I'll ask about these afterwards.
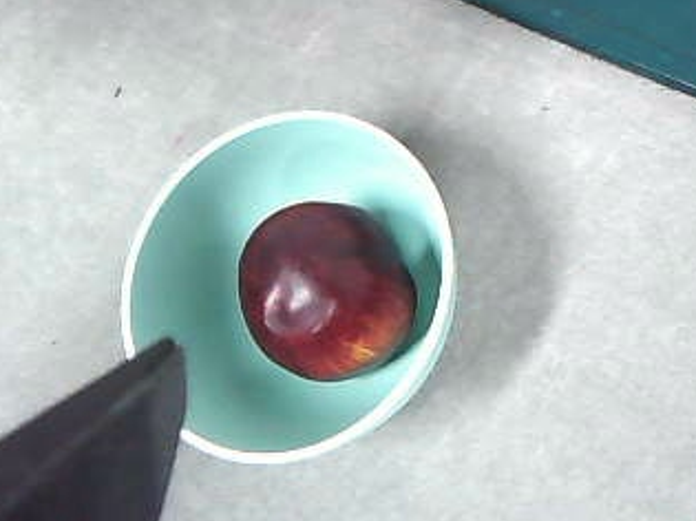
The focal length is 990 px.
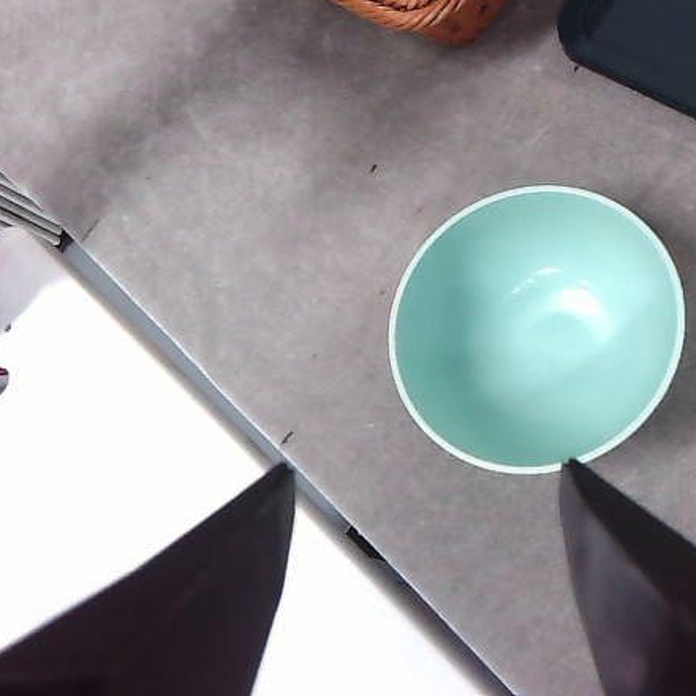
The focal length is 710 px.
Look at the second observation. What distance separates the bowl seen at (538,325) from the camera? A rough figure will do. 336 mm
